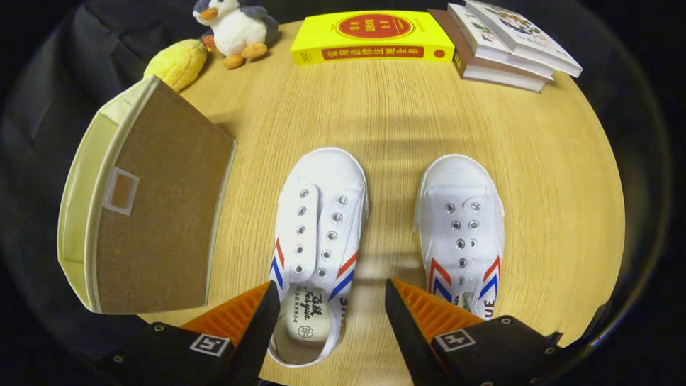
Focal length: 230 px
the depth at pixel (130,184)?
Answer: about 0.140 metres
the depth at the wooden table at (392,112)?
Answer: about 0.274 metres
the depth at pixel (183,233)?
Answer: about 0.208 metres
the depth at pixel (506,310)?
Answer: about 0.164 metres
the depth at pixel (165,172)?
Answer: about 0.182 metres
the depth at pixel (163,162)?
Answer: about 0.178 metres
